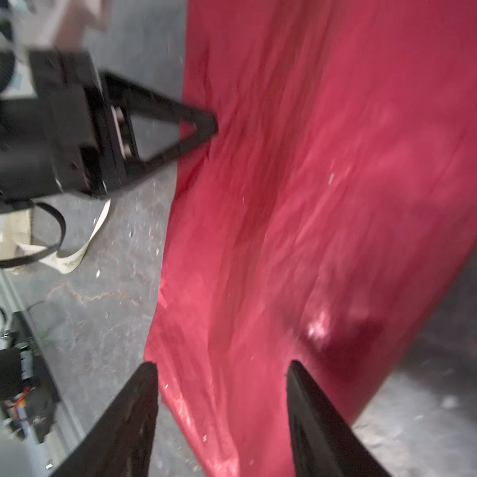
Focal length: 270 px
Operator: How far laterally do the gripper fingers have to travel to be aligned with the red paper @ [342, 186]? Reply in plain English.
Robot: Compared with the fingertips, the red paper @ [342, 186] sits off to the side by 6.6 cm right.
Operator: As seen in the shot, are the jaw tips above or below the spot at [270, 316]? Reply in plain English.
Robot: The jaw tips appear below the spot at [270, 316] in the shot.
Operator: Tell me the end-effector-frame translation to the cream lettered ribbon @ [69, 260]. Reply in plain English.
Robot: The fingertips will meet the cream lettered ribbon @ [69, 260] after a gripper-frame move of 17.8 cm left, 8.9 cm down and 20.9 cm forward.
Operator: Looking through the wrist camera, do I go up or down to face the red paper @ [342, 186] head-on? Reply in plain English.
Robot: As shown by the wrist cam, the gripper reaches the red paper @ [342, 186] in aim by moving up.
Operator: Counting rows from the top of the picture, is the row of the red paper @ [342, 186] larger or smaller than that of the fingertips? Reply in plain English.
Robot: The row number is smaller for the red paper @ [342, 186].
